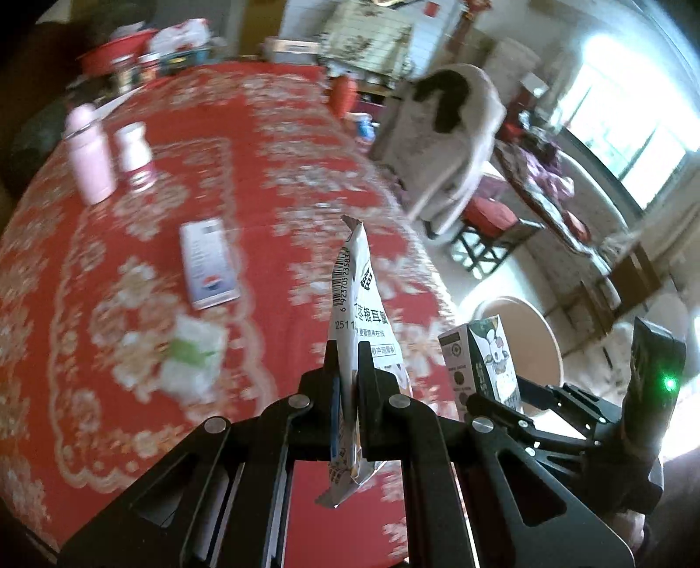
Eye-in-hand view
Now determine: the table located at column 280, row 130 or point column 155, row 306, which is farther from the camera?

The table located at column 280, row 130, by depth.

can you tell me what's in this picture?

a black gripper holds a white printed packet over a red floral-covered table in a cluttered room, with a box, a small packet and bottles on the table and a second gripper holding a carton on the right.

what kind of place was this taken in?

a cluttered room in a home

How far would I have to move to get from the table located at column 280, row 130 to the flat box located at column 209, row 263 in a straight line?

Around 15.5 inches, point to point.

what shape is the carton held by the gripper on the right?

rectangular, like a small box

